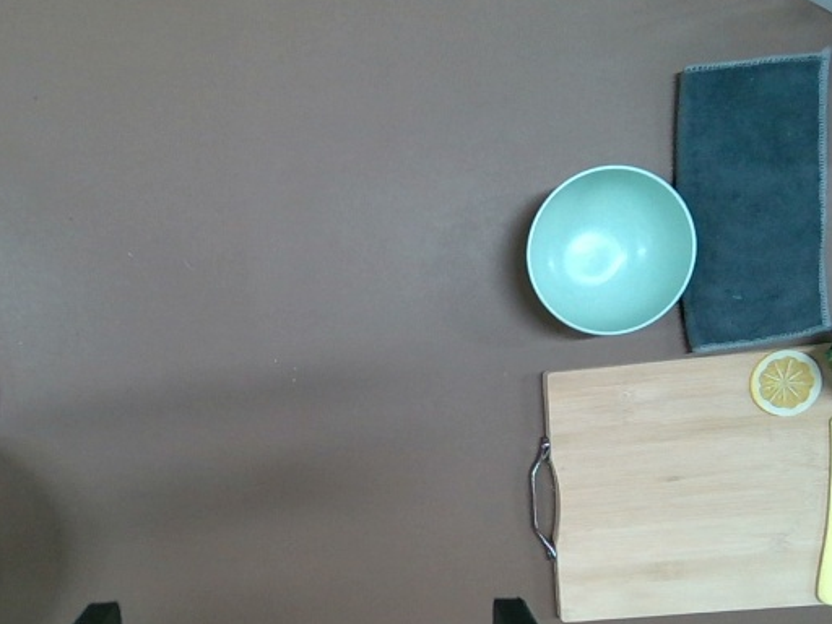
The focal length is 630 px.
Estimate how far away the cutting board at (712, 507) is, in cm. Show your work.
Real span ≈ 23.6 cm
Edge pixels: (702, 356), (719, 609)
Span in pixels = √((719 - 702)² + (609 - 356)²) = 254 px
Depth = focal length × real span / span in pixels = 630 × 23.6 / 254 = 58.5 cm
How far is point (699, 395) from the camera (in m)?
0.55
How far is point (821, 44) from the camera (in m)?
0.52
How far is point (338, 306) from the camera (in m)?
0.57
